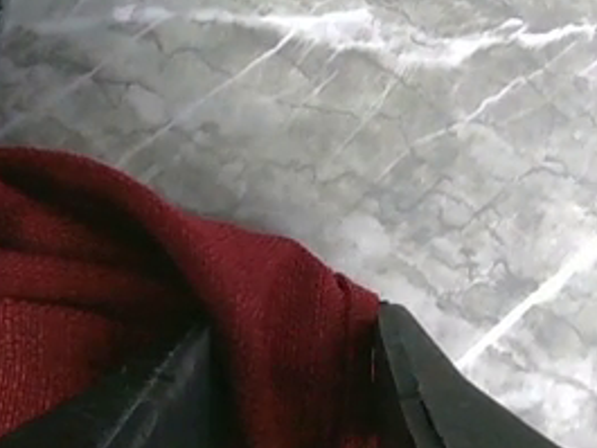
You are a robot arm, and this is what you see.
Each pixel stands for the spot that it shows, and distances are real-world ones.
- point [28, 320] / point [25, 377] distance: 9 mm
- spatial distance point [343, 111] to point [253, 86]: 18 mm
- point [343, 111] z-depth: 157 mm
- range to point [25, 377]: 134 mm
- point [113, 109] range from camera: 140 mm
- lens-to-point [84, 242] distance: 136 mm
